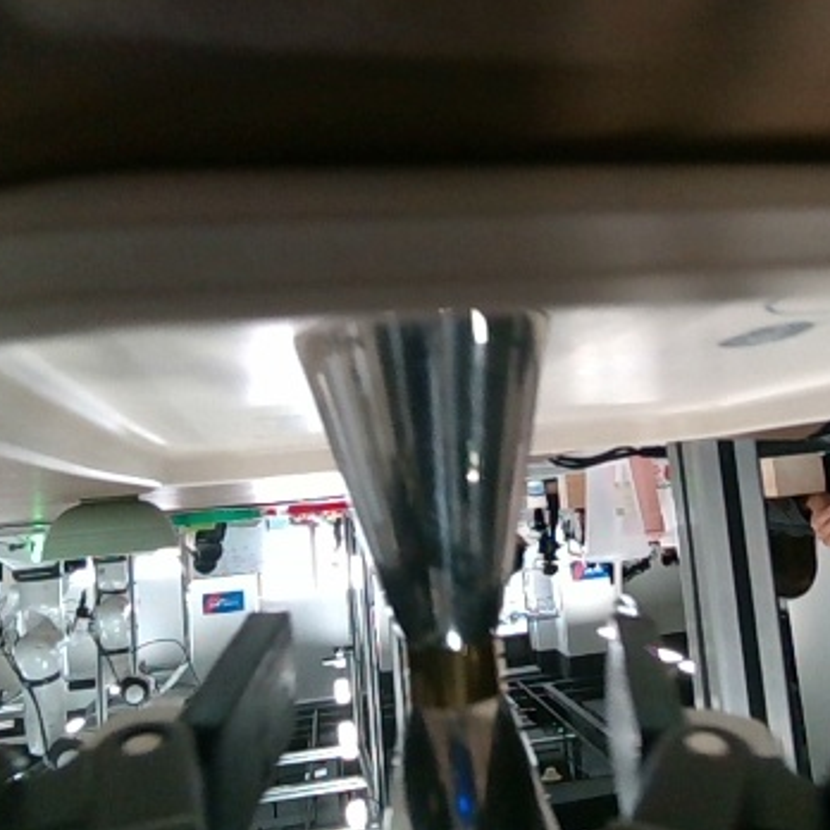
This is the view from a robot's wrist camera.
- In this image, is the jigger at (428, 397) less than 12 cm from the tips of the fingers? Answer yes or no.
= Yes.
